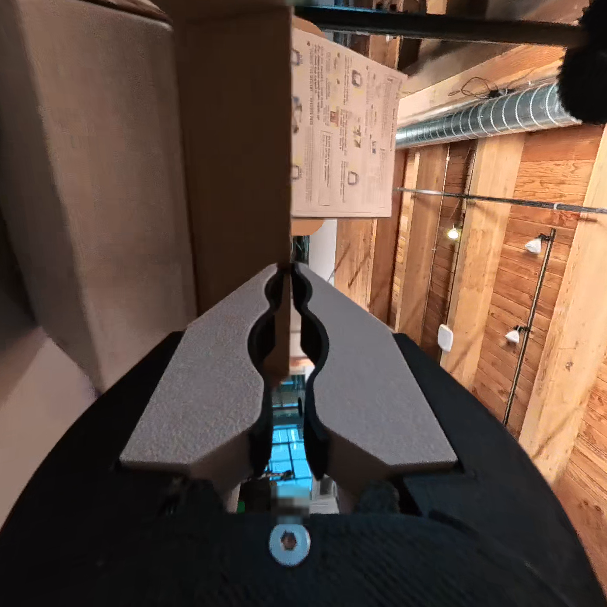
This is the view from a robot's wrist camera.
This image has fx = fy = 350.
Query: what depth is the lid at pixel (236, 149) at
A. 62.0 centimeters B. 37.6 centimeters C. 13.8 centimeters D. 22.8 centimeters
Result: C
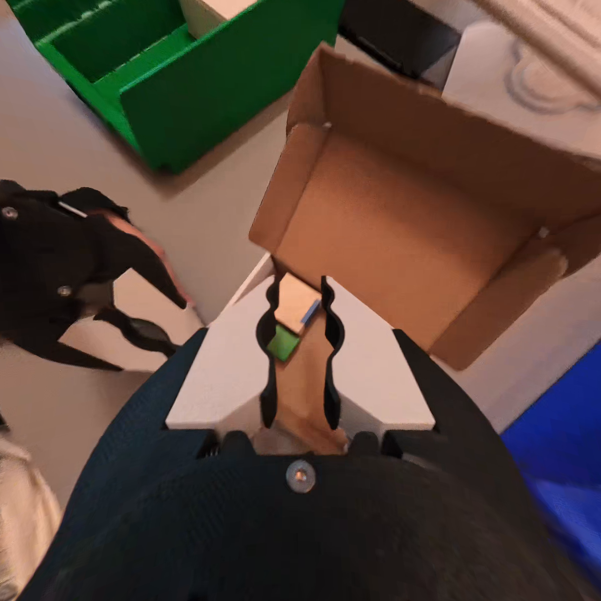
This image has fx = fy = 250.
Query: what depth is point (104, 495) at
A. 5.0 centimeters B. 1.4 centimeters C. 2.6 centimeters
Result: A
